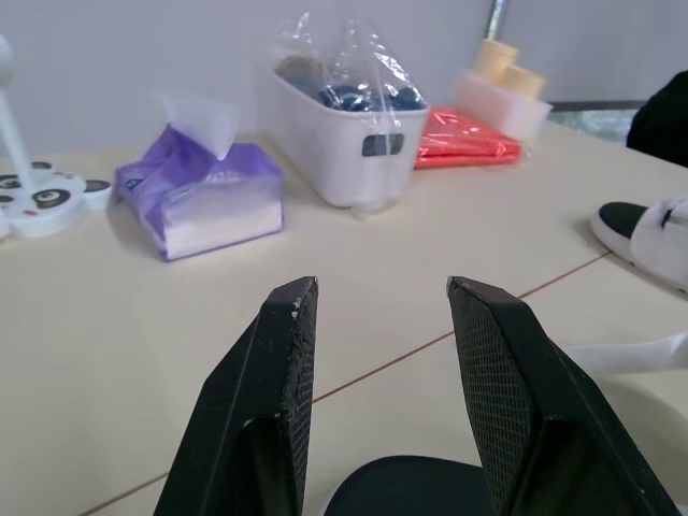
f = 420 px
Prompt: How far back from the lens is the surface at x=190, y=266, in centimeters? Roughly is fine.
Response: 31

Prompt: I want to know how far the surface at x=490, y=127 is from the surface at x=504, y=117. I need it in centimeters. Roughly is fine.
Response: 2

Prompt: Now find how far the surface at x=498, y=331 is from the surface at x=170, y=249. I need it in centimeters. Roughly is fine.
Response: 28

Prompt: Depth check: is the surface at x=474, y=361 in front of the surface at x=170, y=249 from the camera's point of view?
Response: Yep.

